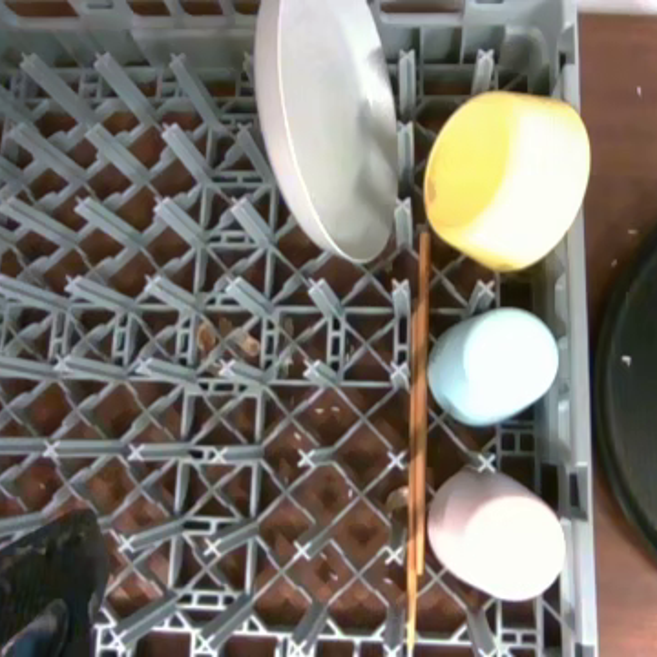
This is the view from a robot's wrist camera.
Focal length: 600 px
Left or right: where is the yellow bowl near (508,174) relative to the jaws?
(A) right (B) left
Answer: (A) right
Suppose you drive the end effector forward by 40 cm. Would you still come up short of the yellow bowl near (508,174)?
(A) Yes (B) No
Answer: (B) No
